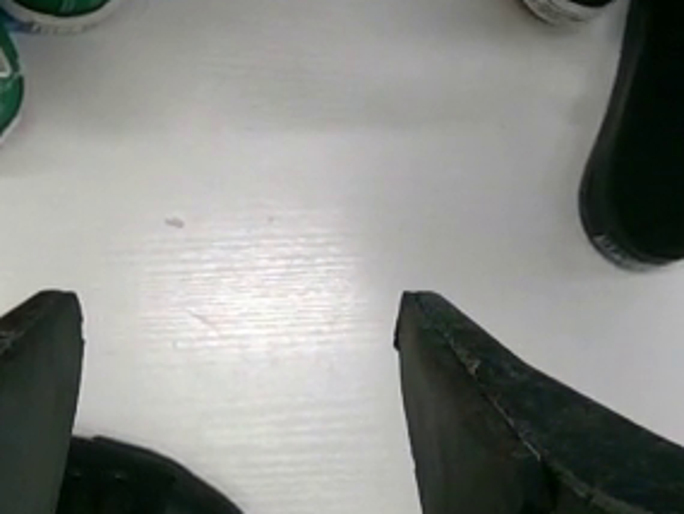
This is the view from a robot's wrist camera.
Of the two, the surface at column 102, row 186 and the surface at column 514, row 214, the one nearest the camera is the surface at column 102, row 186.
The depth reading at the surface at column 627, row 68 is fifty-two centimetres.
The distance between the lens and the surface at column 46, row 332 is thirteen centimetres.
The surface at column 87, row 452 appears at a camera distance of thirty-five centimetres.
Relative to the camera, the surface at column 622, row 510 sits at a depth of seven centimetres.
